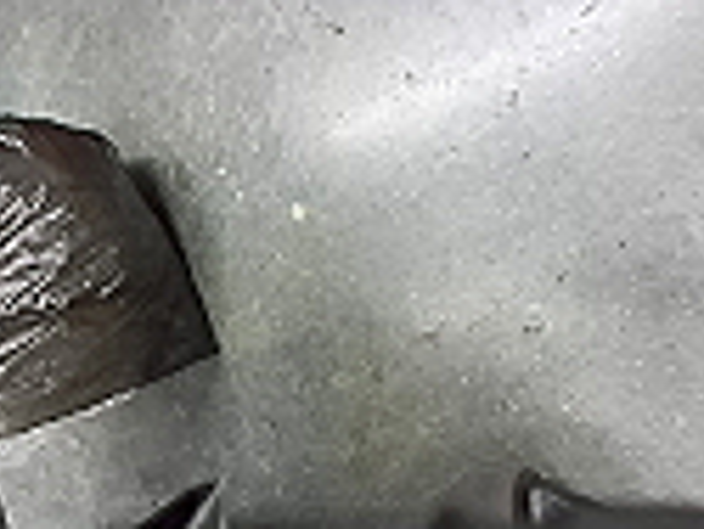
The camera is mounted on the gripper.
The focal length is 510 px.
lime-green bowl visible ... N
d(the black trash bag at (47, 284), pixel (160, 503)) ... 0.335 m
